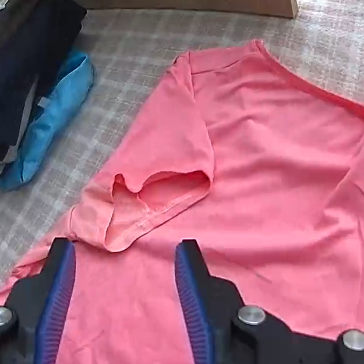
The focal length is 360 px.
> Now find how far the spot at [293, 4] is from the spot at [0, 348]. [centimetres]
39.1 cm
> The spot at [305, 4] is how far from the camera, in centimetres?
35.4 cm
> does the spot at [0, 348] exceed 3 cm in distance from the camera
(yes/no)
Yes
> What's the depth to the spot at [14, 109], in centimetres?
36.0 cm
